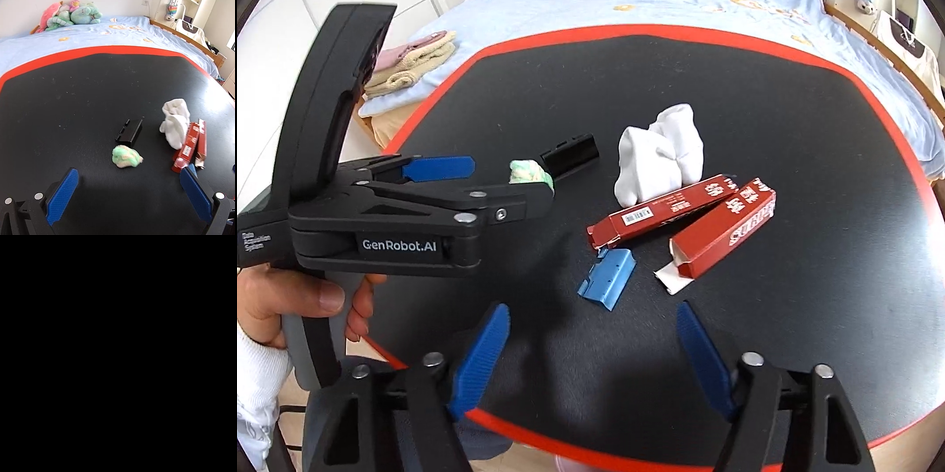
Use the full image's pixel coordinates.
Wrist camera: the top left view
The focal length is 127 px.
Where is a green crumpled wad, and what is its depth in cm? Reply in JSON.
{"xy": [126, 156], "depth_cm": 14.1}
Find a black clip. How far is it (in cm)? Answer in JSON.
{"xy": [129, 131], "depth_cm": 16.7}
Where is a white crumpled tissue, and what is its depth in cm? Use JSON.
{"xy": [176, 123], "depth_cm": 15.8}
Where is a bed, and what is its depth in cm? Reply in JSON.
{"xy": [86, 38], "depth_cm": 52.3}
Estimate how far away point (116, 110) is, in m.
0.197
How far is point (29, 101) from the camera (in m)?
0.173
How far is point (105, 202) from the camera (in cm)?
12.6
